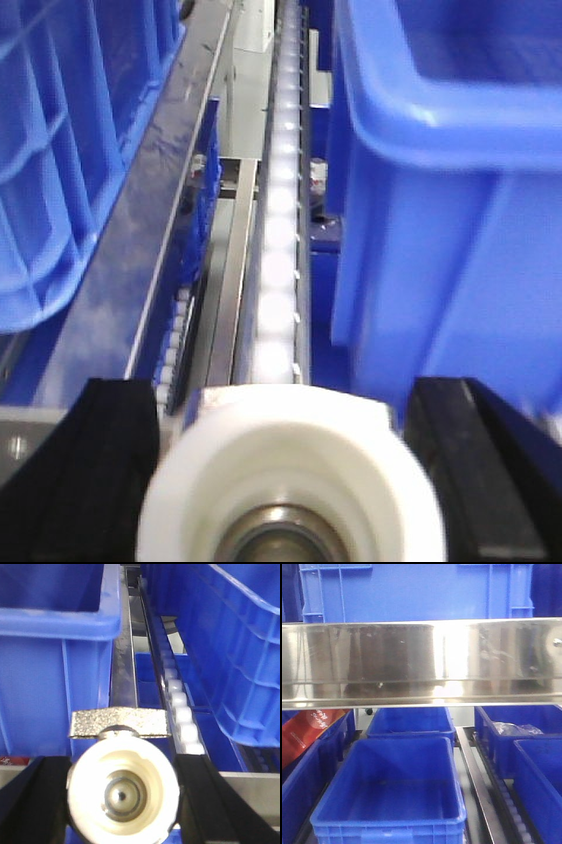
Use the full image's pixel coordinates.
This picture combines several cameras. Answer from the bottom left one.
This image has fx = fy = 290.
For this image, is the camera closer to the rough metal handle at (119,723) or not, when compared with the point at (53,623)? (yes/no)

Yes.

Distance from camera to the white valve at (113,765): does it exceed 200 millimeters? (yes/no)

No.

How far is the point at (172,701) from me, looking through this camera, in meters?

0.424 meters.

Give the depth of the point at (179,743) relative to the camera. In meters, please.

0.369 meters.

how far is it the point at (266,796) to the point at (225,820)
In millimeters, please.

307 millimeters.

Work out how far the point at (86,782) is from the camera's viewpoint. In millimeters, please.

92 millimeters.

